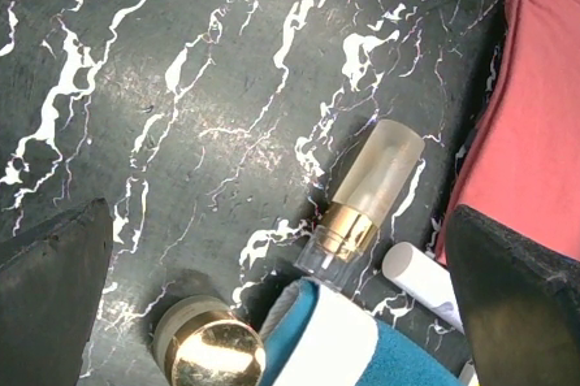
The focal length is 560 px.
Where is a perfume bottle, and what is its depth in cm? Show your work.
Location: (366, 195)
Edges: (318, 278), (406, 126)
Apparent span = sqrt((406 - 318)^2 + (278 - 126)^2) = 176 px
True span ≈ 11.9 cm
Depth = focal length * true span / apparent span = 560 * 11.9 / 176 = 37.9 cm
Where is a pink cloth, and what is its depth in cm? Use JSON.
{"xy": [553, 131], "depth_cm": 45.7}
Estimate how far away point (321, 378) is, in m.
0.352
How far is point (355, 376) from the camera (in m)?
0.362
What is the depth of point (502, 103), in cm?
42.2
